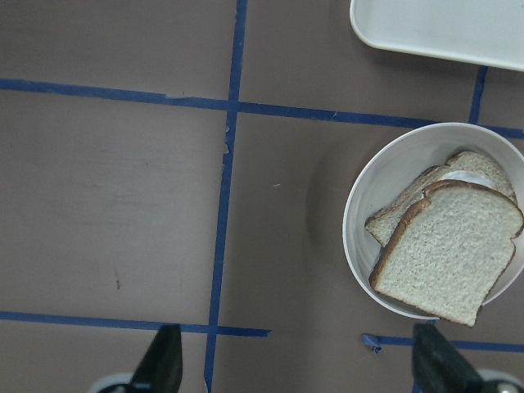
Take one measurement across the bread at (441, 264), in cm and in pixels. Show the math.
Real size ≈ 13.5 cm
Opposite edges: (418, 307), (484, 187)
Size in the image = √((484 − 418)² + (307 − 187)²) = 137 px
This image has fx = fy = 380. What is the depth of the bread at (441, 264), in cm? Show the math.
Depth = focal length × real size / size in the image = 380 × 13.5 / 137 = 37.4 cm
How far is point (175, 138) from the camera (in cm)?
37.1
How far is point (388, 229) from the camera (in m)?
0.38
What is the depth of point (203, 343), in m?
0.42
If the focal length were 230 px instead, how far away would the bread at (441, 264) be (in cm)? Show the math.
Depth = focal length × real size / size in the image = 230 × 13.5 / 137 = 22.7 cm
